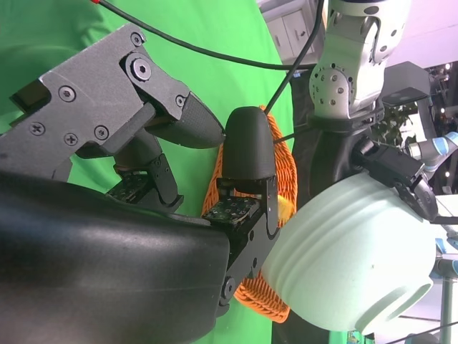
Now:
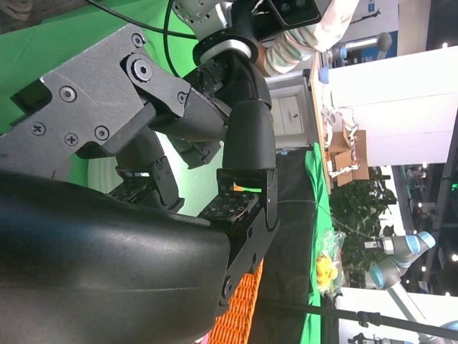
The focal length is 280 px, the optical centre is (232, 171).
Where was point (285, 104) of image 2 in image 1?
[290, 22]
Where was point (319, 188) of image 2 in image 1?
hidden
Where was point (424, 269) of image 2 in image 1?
[447, 174]
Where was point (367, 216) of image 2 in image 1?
[387, 131]
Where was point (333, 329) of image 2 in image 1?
hidden
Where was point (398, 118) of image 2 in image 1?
[418, 14]
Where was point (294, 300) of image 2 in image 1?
hidden
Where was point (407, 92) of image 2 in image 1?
out of view
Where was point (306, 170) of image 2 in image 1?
hidden
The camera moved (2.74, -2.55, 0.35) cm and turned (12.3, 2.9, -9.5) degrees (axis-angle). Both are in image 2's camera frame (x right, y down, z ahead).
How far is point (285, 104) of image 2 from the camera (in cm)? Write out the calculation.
In image 1: (290, 22)
Lens distortion: small
Without the rotation = (290, 22) rotated by (-12.3, -2.9, 9.5) degrees = (288, 102)
Shift in x = 288 - 285 = 3 px, too small to triangulate
Depth by eye: about 215.0 cm
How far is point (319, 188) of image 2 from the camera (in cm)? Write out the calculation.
In image 1: hidden, so can't triangulate
Depth by eye: about 124.2 cm
